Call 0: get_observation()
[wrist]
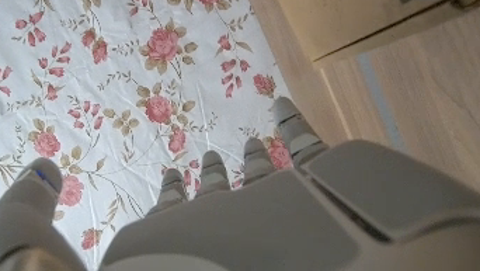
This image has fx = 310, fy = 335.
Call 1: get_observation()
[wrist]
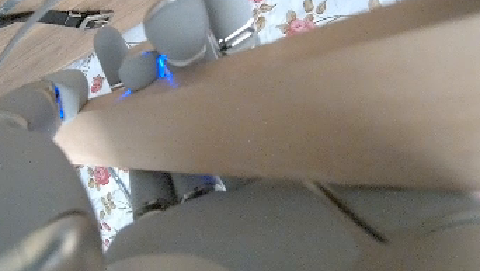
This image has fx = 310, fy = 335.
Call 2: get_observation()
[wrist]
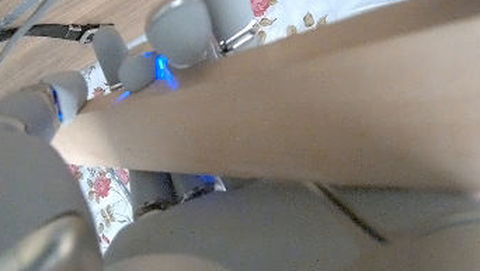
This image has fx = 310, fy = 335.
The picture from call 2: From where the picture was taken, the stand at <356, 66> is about 6.3 centimetres away.
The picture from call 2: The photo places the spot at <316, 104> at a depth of 7.1 centimetres.
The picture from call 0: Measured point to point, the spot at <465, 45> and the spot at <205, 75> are 40.3 centimetres apart.
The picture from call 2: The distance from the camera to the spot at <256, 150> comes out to 8.5 centimetres.
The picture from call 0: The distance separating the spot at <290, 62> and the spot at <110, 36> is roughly 31.4 centimetres.
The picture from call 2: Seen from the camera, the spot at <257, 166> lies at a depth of 8.8 centimetres.
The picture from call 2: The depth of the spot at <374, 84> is 6.4 centimetres.
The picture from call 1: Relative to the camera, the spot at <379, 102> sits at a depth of 6.6 centimetres.
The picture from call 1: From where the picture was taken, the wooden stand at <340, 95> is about 6.8 centimetres away.
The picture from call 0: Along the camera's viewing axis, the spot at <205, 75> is 57.0 centimetres out.
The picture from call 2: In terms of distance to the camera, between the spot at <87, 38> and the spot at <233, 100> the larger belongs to the spot at <87, 38>.
